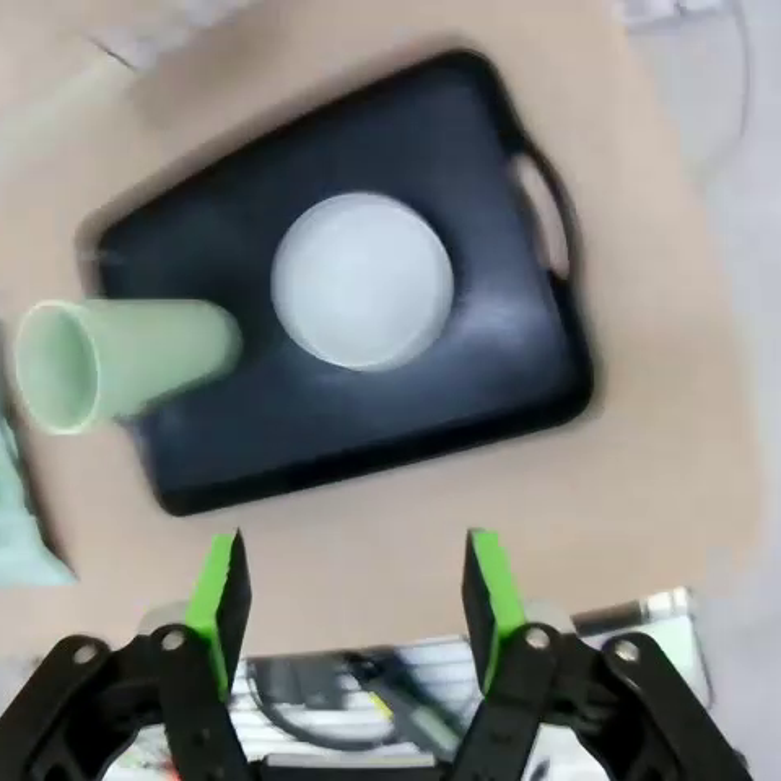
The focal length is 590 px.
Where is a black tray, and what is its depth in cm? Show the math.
Position in the image: (472, 409)
Endpoints: (297, 118), (387, 468)
Size in pixels = √((387 − 297)² + (468 − 118)²) = 361 px
True size ≈ 28.1 cm
Depth = focal length × true size / size in pixels = 590 × 28.1 / 361 = 45.9 cm
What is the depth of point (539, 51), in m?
0.355
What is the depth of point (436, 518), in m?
0.450
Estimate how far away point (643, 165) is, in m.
0.348
